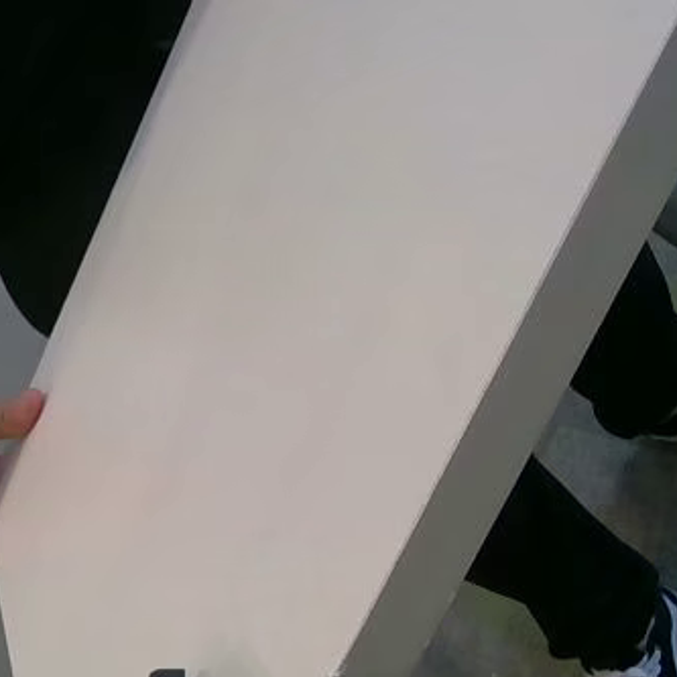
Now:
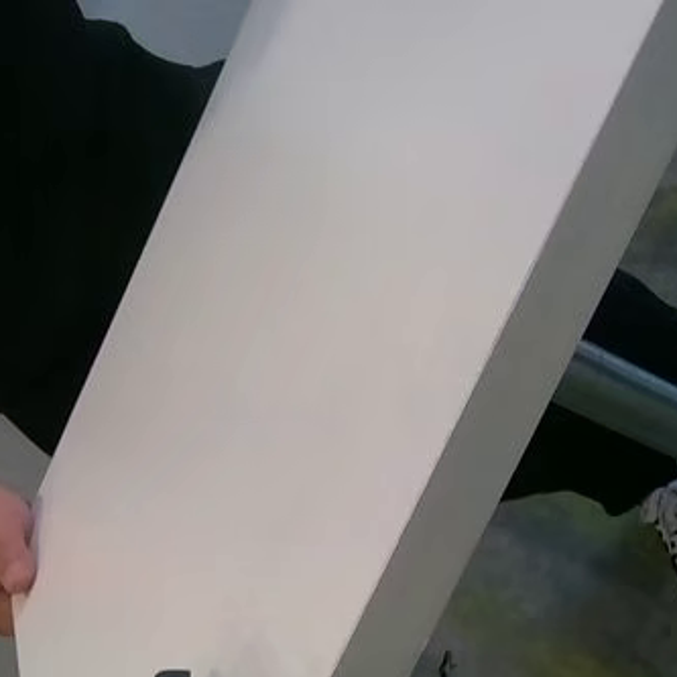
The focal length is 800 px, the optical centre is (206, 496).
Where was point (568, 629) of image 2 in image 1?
hidden
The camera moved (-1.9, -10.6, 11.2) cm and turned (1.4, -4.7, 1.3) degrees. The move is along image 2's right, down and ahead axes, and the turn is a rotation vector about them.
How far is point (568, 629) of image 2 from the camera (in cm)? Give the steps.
In image 1: hidden, so can't triangulate
Estimated depth: about 112.2 cm
